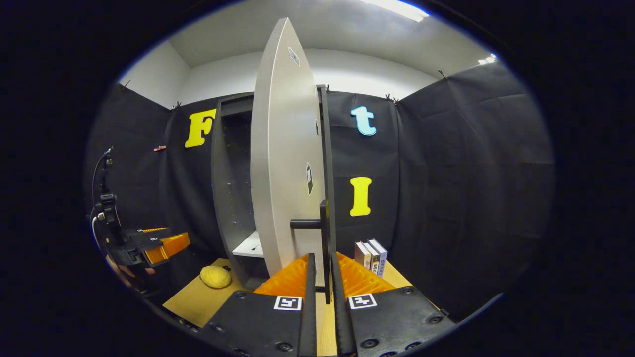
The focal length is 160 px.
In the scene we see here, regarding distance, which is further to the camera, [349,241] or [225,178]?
[349,241]

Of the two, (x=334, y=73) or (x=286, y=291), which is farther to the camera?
(x=334, y=73)

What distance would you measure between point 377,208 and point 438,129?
787mm

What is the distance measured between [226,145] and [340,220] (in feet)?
2.996

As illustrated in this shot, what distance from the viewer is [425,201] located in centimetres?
89.0

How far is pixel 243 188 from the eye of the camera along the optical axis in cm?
62.7

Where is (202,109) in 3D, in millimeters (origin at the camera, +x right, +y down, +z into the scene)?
(-794, -568, 762)

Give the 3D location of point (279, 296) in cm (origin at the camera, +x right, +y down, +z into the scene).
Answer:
(-2.0, 6.7, 6.0)

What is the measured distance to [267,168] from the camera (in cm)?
10.8

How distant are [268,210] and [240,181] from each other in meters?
0.571

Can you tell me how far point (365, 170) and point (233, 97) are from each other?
96.6 cm

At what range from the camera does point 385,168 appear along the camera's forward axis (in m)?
1.127

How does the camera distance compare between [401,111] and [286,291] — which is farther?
[401,111]

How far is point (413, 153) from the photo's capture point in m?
0.998

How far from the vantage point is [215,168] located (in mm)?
423

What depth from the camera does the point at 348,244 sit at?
111.7 cm

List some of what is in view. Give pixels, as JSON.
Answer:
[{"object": "door", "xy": [285, 163]}, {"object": "worktop", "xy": [198, 302]}]

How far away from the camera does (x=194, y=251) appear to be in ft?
2.303
